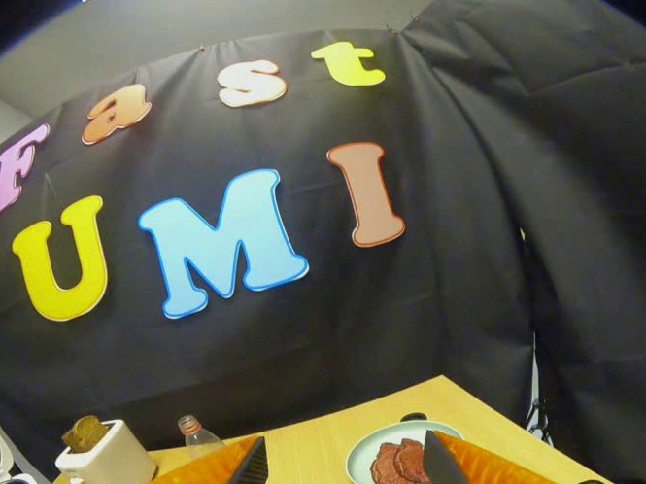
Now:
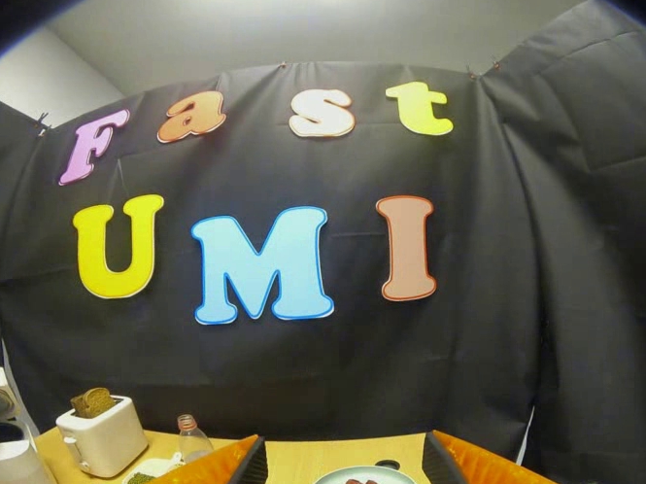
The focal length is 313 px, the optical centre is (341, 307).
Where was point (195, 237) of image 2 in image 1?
[144, 229]
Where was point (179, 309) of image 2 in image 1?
[145, 309]
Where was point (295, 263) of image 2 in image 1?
[257, 229]
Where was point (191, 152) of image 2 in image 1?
[121, 145]
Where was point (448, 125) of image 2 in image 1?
[380, 75]
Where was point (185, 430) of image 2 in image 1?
[189, 434]
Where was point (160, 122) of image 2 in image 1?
[83, 126]
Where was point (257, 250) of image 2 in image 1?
[214, 225]
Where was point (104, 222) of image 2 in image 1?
[44, 239]
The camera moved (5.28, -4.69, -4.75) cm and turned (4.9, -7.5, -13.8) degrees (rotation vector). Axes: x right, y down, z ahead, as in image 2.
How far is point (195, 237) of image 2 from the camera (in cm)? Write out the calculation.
Same point in image 1: (144, 229)
Lens distortion: too large to triangulate
Depth by eye ≈ 72.5 cm
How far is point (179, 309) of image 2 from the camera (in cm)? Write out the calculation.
Same point in image 1: (145, 309)
Lens distortion: too large to triangulate
Depth by eye ≈ 72.8 cm
